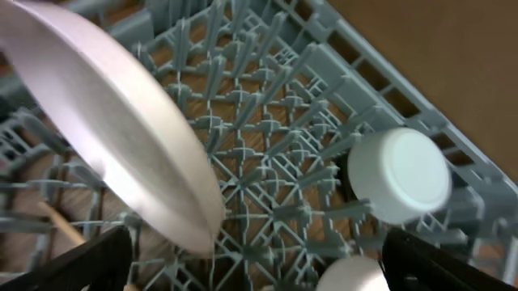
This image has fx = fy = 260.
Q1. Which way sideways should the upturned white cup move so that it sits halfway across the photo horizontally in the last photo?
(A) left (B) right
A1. (A) left

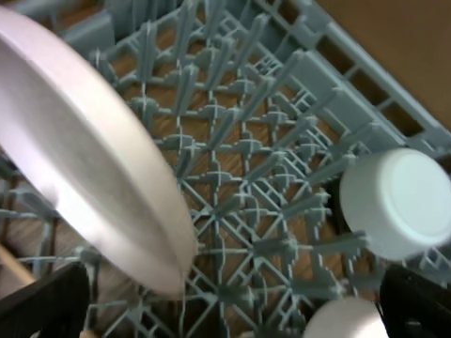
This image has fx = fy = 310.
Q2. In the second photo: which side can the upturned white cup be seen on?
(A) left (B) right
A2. (B) right

